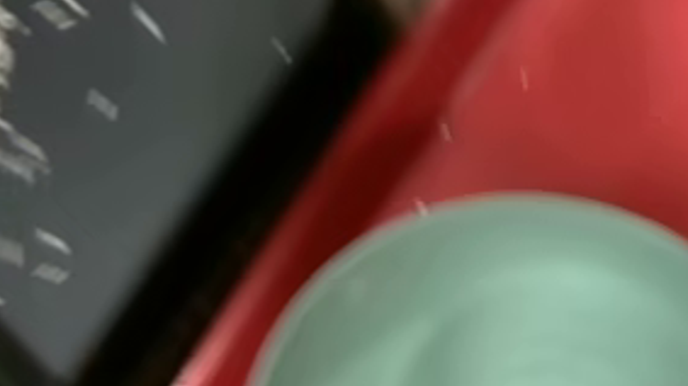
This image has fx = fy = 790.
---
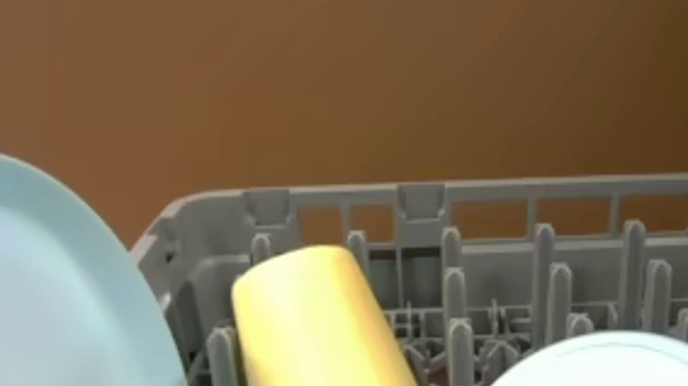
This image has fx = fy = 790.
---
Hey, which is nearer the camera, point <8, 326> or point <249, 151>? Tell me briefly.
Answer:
From the camera's viewpoint, the closer of point <8, 326> and point <249, 151> is point <8, 326>.
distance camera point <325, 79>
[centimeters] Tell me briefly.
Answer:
Seen from the camera, point <325, 79> lies at a depth of 59.7 cm.
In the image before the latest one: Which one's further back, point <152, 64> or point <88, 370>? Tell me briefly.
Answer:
Given point <152, 64> and point <88, 370>, the farther one from the lens is point <152, 64>.
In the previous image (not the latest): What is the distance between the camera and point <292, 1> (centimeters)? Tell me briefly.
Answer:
The distance between the lens and point <292, 1> is 22.7 cm.
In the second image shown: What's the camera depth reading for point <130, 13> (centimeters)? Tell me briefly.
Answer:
The depth of point <130, 13> is 59.1 cm.
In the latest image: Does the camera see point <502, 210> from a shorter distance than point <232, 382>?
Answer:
nope
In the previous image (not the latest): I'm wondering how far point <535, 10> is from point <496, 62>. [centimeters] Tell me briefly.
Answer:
The actual distance between point <496, 62> and point <535, 10> is close to 1.6 cm.
